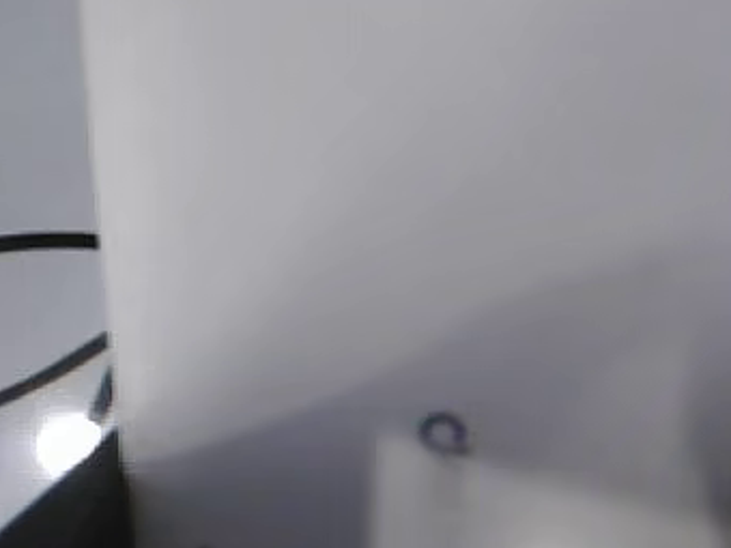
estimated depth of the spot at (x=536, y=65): 84mm.
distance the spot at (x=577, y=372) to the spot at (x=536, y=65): 27mm.
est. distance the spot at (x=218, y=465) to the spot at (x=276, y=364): 12mm.
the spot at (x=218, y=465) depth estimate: 98mm.
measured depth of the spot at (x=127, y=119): 89mm.
